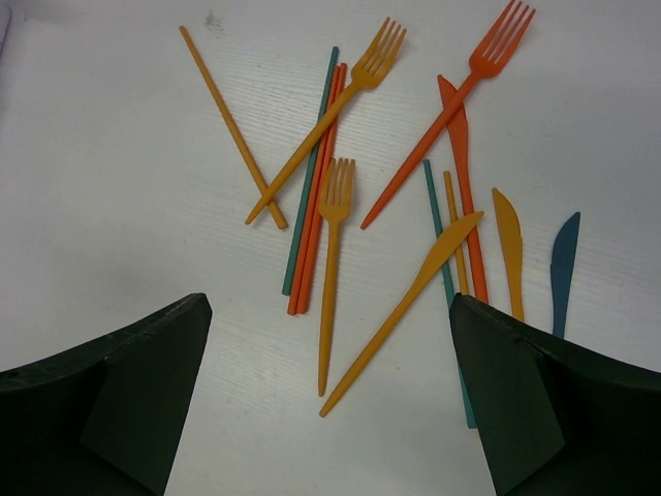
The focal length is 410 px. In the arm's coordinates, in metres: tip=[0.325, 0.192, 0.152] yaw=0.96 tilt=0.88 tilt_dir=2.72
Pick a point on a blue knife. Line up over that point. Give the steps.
Blue knife: at (562, 269)
Where the gripper would land: (378, 276)
Error right in the image ≈ 0.121 m
Error up in the image ≈ 0.004 m
Image right, in the arm's axes = (cos(yaw), sin(yaw)) = (cos(0.96), sin(0.96)) = (0.574, 0.819)
Image up, in the arm's axes = (-sin(yaw), cos(yaw)) = (-0.819, 0.574)
Move = error right × image right + error up × image up = 0.121 × (0.574, 0.819) + 0.004 × (-0.819, 0.574) = (0.066, 0.101) m
New position = tip + move = (0.325, 0.192) + (0.066, 0.101) = (0.391, 0.293) m
Length of the move = √(0.066² + 0.101²) = 0.121 m
Lined up already (within 0.02 m)? 0.121 ≥ 0.02, so no
